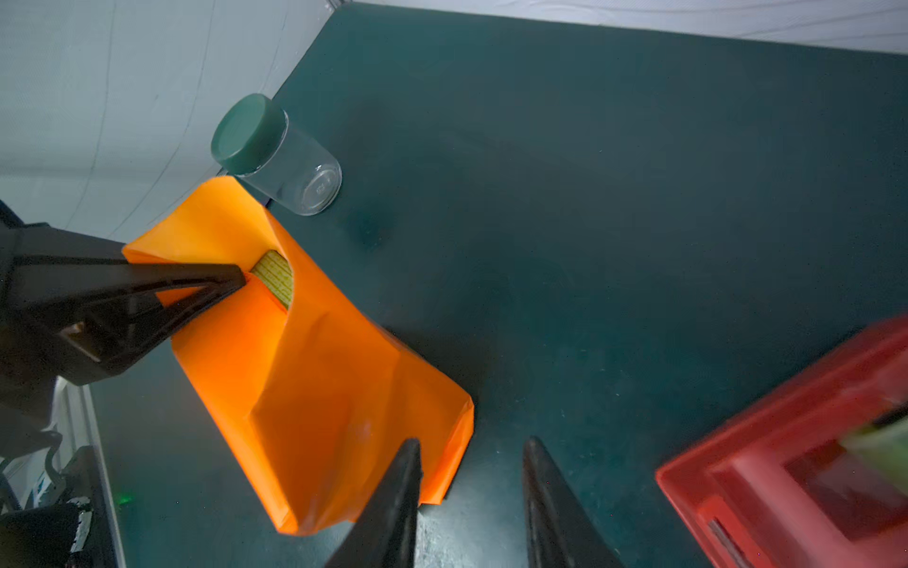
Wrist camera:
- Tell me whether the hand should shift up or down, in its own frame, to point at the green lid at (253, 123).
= up
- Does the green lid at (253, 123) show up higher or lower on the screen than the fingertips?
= higher
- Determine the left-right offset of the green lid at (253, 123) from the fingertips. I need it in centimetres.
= left: 21.3
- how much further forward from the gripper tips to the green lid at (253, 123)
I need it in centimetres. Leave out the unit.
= 29.3
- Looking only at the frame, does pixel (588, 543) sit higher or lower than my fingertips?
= lower
